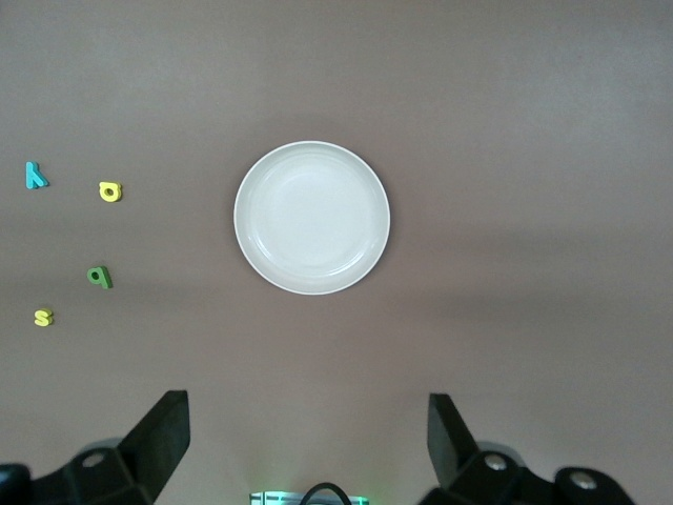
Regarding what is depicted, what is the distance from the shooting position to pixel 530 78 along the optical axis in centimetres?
48.9

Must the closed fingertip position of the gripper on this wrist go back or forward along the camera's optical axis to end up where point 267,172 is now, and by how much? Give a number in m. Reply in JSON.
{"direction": "forward", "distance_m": 0.352}

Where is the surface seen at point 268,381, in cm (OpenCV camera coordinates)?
(-10.6, 19.1, 61.0)

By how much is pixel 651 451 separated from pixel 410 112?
63.9 cm

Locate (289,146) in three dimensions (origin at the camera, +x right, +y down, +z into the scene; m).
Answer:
(-0.060, -0.131, 0.495)

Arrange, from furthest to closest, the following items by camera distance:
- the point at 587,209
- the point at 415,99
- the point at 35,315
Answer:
the point at 35,315 > the point at 587,209 > the point at 415,99

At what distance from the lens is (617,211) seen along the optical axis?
531mm

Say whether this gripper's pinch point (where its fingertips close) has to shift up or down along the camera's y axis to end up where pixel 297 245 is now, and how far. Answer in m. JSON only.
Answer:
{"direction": "up", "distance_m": 0.071}

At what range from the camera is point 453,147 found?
513mm

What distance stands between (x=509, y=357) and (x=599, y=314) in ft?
0.454

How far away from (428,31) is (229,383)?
55.0 cm

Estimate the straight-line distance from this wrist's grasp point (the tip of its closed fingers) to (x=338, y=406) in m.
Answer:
0.488

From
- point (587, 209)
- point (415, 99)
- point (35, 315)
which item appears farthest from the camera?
point (35, 315)

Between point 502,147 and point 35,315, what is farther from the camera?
point 35,315

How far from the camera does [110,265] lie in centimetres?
56.4

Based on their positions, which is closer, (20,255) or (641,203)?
(641,203)

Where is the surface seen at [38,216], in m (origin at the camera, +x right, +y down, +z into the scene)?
(-0.408, -0.051, 0.547)

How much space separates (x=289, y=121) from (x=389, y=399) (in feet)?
1.387

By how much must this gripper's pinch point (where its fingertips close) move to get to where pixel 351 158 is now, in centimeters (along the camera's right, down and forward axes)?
(2.6, -17.7, 33.5)

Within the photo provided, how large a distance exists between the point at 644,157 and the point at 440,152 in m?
0.259

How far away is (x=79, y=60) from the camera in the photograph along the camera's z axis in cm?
49.2

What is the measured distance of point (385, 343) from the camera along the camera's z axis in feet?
1.932

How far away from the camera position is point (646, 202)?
0.527 meters

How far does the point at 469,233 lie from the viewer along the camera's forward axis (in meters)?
0.542

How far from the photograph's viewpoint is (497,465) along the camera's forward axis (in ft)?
0.333

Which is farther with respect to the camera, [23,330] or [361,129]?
[23,330]

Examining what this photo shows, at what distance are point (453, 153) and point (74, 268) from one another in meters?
0.541
